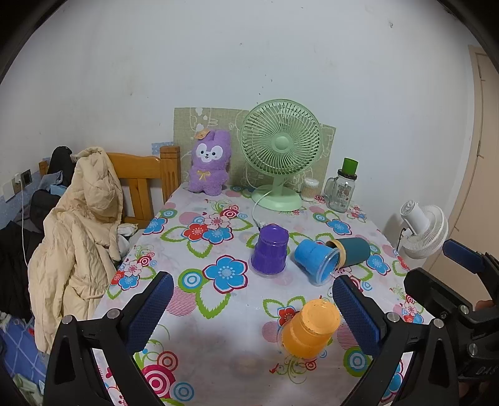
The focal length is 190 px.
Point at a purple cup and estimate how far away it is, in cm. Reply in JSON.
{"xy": [270, 250], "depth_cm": 32.8}
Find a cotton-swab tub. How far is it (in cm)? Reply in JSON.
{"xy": [309, 189], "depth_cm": 66.2}
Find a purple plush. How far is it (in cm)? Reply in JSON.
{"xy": [210, 162], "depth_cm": 58.9}
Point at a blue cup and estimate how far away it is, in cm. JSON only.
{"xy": [317, 261], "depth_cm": 32.6}
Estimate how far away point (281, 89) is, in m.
0.553
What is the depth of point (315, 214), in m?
0.598
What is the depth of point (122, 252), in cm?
54.9
